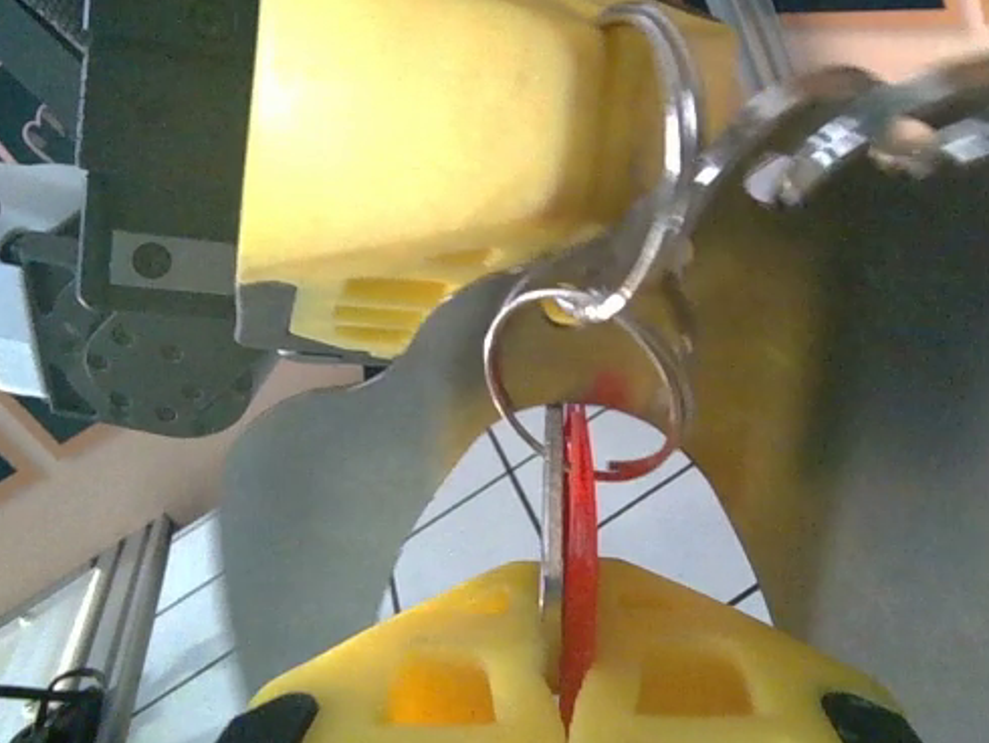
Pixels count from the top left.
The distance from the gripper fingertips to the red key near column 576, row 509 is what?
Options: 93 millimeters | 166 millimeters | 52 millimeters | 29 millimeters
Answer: 29 millimeters
